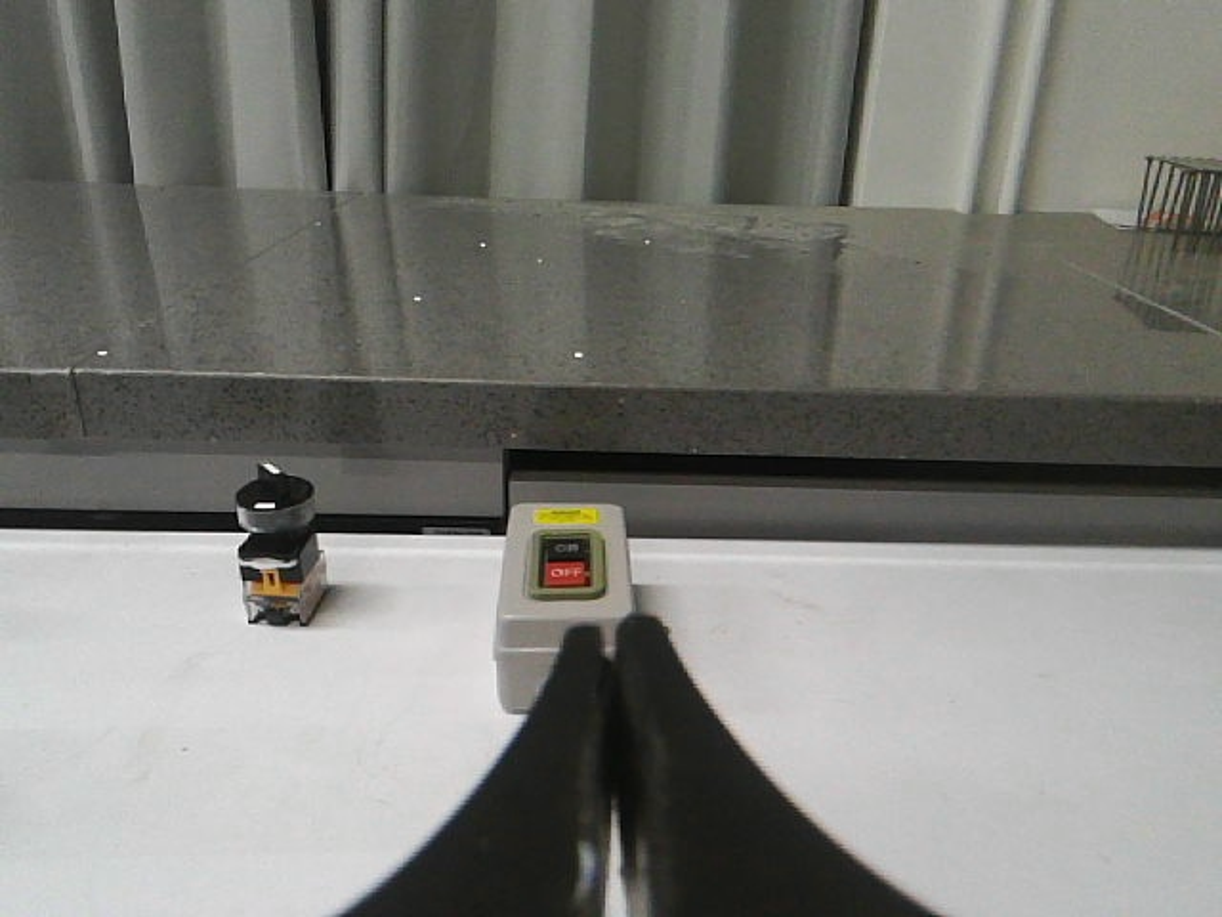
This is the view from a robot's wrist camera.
Question: Guess the length of the black knob switch.
Answer: Approximately 7.7 centimetres.

Question: How far away does the red button sit from the point where this was shot?
Answer: Approximately 40.6 centimetres.

Question: Depth to the black knob switch, please.
Answer: Approximately 43.6 centimetres.

